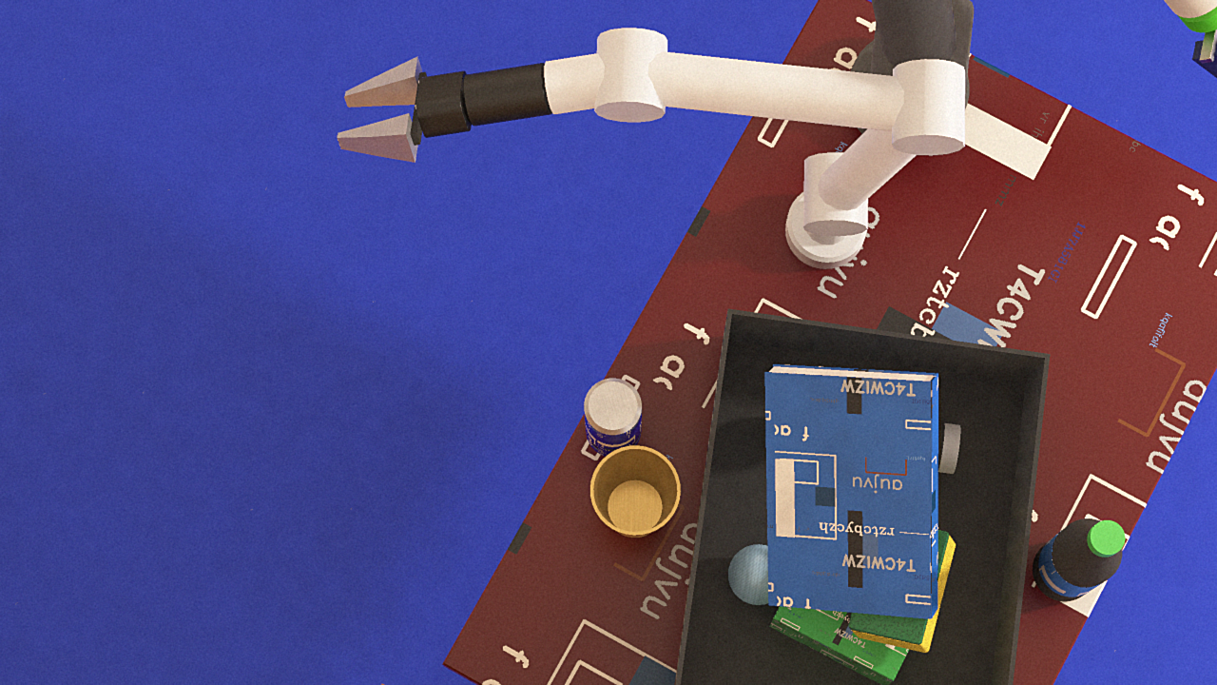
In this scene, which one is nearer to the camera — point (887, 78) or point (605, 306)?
point (887, 78)

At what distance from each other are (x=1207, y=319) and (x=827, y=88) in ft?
1.934

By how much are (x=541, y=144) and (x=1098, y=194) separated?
0.889 m

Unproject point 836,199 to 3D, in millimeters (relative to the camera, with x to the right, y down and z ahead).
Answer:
(207, -130, 2351)

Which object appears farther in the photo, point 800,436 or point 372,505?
point 372,505

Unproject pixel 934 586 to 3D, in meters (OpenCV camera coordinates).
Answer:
(0.292, 0.219, 2.323)

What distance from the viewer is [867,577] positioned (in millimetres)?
2329

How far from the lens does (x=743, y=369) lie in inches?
98.66

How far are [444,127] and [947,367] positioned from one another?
1.922 ft

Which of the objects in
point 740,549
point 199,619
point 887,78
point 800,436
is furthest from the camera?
point 199,619

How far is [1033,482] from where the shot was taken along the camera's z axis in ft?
7.752

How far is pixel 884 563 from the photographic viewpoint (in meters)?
2.320

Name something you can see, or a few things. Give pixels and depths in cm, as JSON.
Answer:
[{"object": "cup", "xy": [635, 490], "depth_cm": 248.1}, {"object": "book", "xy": [852, 490], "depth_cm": 231.3}]

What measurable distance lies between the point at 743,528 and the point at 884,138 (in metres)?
0.466

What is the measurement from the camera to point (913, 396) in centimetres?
227.3

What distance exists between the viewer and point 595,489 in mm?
2389

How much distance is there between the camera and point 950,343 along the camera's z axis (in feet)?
7.842

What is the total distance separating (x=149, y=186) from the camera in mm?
3214
